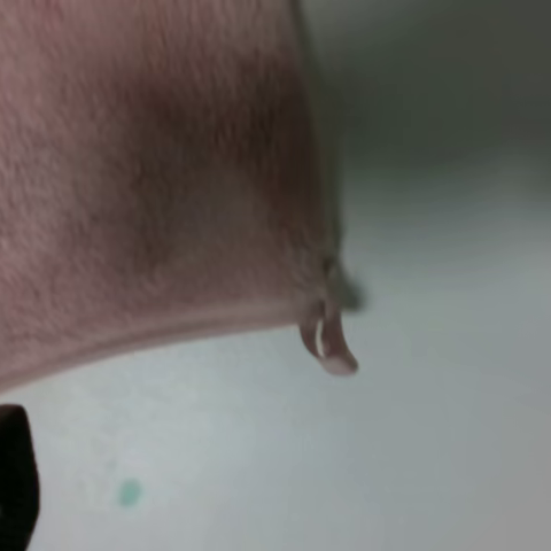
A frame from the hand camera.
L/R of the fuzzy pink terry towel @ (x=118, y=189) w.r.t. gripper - left
